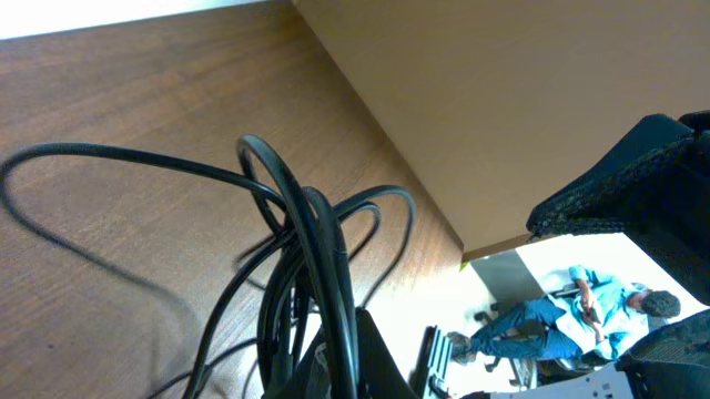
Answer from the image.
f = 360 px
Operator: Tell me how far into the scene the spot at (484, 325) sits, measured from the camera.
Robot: I'd estimate 2.607 meters.
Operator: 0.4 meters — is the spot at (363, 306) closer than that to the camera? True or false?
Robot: False.
